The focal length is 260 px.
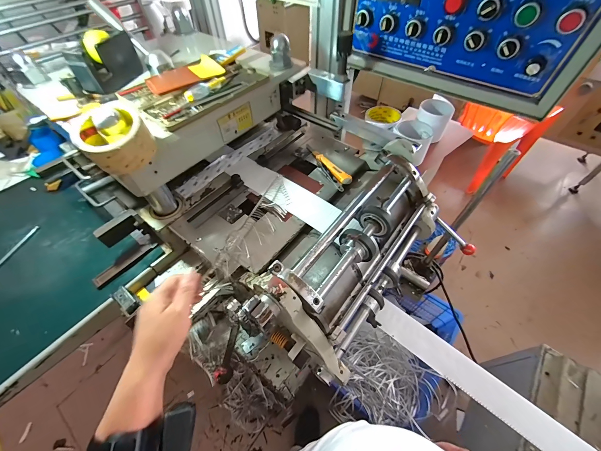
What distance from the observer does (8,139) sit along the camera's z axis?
30.71 inches

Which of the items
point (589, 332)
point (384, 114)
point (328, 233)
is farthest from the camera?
point (589, 332)

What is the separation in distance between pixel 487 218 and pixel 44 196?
212.2cm

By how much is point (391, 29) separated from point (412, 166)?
0.886 ft

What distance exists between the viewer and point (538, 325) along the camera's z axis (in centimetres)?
130.9

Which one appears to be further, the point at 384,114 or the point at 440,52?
the point at 384,114

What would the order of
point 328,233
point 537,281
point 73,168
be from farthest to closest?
point 537,281 > point 73,168 > point 328,233

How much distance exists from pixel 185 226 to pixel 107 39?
39.7 cm

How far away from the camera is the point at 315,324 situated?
394 millimetres

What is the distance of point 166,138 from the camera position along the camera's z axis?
43.0 centimetres

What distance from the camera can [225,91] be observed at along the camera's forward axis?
0.516m

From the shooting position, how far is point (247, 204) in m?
0.536

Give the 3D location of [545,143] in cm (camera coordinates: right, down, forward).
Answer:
(172.8, -58.1, 180.9)

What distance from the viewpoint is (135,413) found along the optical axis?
10.89 inches

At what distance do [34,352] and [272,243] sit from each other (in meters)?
0.448

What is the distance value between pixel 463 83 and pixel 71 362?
185.4 centimetres

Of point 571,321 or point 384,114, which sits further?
point 571,321

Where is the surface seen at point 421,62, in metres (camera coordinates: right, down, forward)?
(0.242, -0.327, 0.514)

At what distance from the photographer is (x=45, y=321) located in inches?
18.06

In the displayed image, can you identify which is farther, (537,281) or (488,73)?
(537,281)

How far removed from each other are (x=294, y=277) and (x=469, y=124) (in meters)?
1.863

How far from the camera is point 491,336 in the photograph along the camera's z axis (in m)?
1.310

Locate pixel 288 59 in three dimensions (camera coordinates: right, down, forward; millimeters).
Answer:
(-28, -371, 575)
